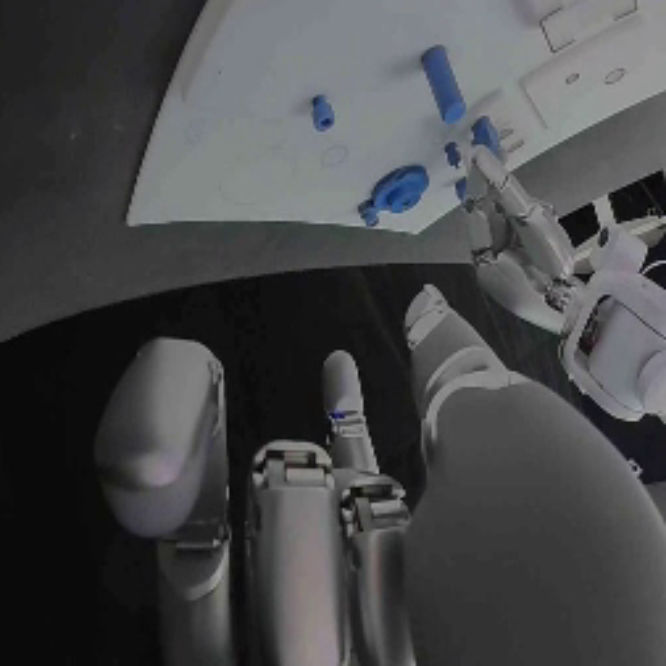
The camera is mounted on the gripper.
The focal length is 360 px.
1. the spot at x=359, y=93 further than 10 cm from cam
Yes
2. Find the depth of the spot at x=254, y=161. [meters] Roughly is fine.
0.26 m
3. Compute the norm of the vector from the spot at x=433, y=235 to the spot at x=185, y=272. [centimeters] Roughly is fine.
39 cm
